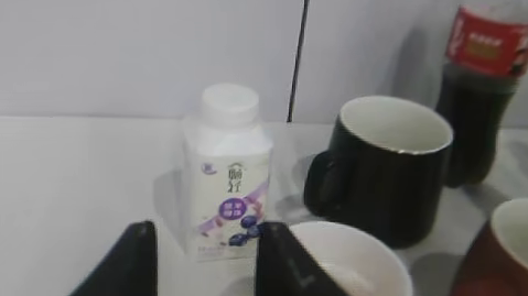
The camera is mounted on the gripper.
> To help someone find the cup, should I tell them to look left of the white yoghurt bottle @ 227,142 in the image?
no
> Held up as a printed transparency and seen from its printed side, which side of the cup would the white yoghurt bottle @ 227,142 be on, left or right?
left
